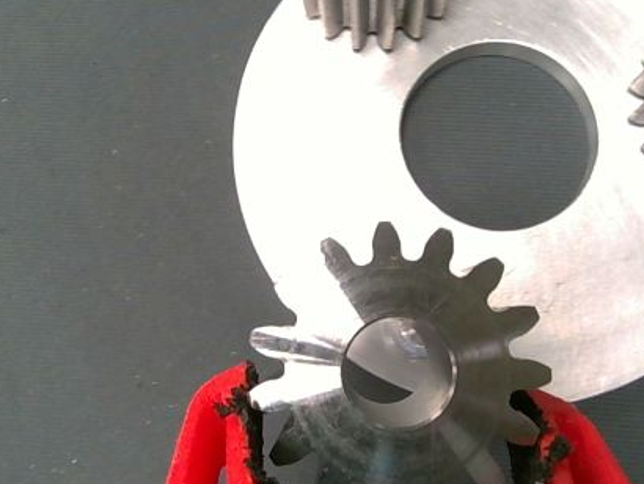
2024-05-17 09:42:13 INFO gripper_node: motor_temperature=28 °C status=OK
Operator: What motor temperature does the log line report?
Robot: 28 °C
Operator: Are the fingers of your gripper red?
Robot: Yes, they are red.
Operator: How far is the dark mat at (0, 178) to the carrier disc at (630, 256)? I need it in cm. A rough figure will do. Write numbers in words.
Robot: Seventeen centimetres
Operator: Find the depth of the dark mat at (0, 178). I need it in cm. A rough figure will do. Write numbers in words.
Robot: Seventeen centimetres
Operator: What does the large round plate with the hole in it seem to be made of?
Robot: It seems to be made of bare, silvery metal.
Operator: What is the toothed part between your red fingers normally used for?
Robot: It is normally used to pass rotation and torque to other parts by meshing teeth.
